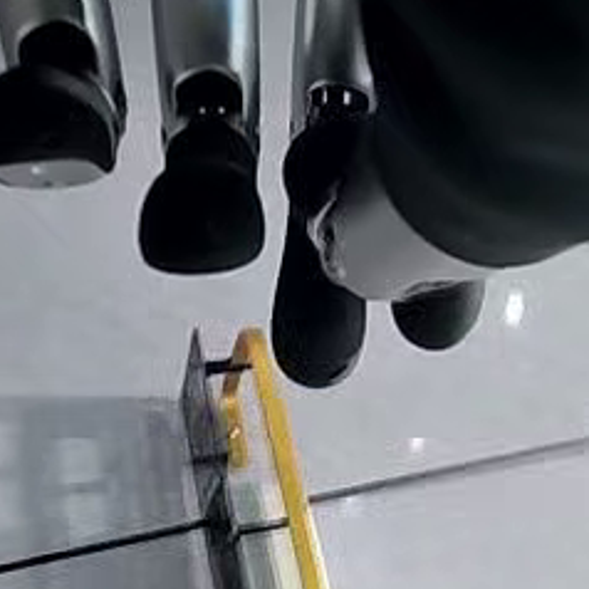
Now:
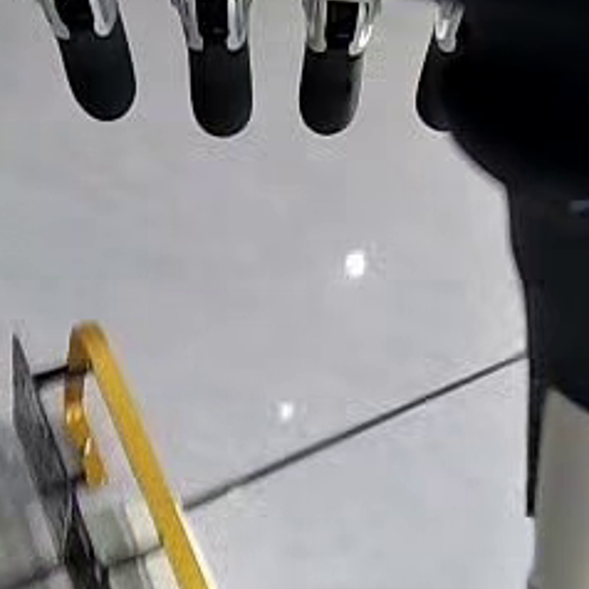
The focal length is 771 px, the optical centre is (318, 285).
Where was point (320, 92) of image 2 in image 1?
moved
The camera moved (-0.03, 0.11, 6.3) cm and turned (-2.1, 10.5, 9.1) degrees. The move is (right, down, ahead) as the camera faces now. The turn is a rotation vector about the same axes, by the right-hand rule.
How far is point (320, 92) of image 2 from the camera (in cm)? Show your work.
In image 1: it moved, so can't triangulate
Depth by eye ≈ 17.4 cm
